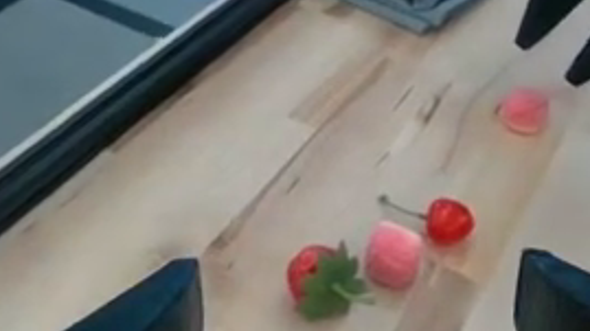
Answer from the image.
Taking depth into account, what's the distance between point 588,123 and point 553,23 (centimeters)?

Approximately 6.8cm.

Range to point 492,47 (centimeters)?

Its depth is about 51.4cm.

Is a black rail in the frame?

yes

